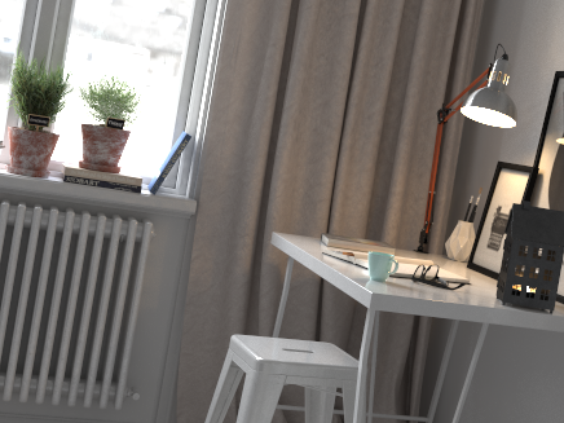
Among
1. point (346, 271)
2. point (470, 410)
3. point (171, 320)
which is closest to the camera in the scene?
point (346, 271)

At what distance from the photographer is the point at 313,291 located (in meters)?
3.76

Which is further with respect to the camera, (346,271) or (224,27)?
(224,27)

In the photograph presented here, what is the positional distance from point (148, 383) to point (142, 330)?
6.9 inches

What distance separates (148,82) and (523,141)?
49.6 inches

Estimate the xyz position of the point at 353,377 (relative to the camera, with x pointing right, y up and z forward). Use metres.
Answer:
(0.18, -0.42, 2.94)

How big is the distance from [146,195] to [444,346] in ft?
3.64

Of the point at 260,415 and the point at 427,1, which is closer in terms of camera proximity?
the point at 260,415

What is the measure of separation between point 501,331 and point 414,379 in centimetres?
47

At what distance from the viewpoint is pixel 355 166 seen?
12.4ft

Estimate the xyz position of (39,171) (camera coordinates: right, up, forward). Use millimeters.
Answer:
(-740, 126, 3651)

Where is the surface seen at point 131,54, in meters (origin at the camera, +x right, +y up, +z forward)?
(-0.49, 0.52, 3.84)

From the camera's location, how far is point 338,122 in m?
3.73

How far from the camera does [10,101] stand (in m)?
3.76

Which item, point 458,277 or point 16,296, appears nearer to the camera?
point 458,277

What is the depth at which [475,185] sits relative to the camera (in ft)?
12.5

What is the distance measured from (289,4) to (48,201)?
0.98 m

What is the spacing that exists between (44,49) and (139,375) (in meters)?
1.09

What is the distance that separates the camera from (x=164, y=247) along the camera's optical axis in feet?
12.5

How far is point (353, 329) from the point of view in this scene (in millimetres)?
3876

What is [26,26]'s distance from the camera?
3.74 metres

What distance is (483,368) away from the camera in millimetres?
3536

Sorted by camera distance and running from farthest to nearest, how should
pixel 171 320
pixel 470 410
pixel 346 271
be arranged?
pixel 171 320 > pixel 470 410 > pixel 346 271
